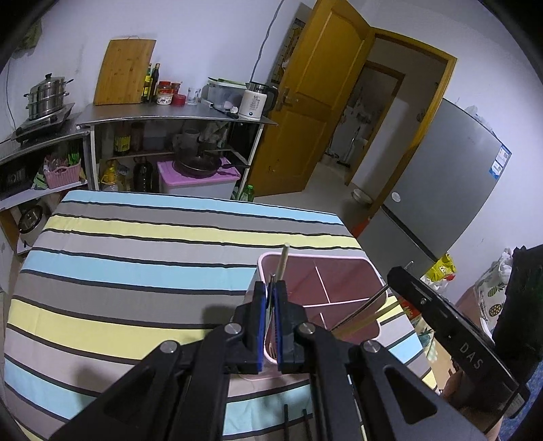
The picture puts the spot at pixel (401,278) at a depth of 137 millimeters.
The picture puts the spot at pixel (366,76) at a depth of 2443 millimeters.
The picture puts the spot at pixel (256,363) at a depth of 64 millimeters.
The picture puts the spot at pixel (194,170) at a depth of 1173 millimeters.
The picture puts the spot at pixel (286,71) at a depth of 1089 millimeters.
The picture puts the spot at pixel (293,316) at a depth of 89 millimeters.
Along the camera's viewing axis, the spot at pixel (245,64) is 1183 millimeters out.
